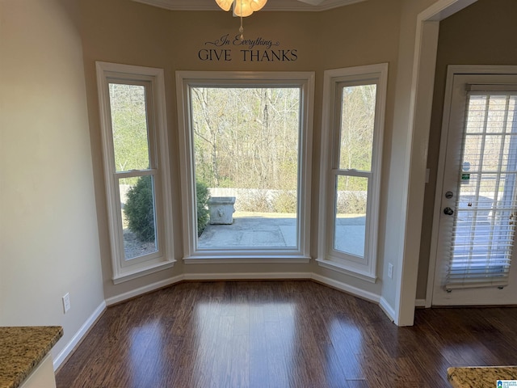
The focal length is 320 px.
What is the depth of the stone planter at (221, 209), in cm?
347.1
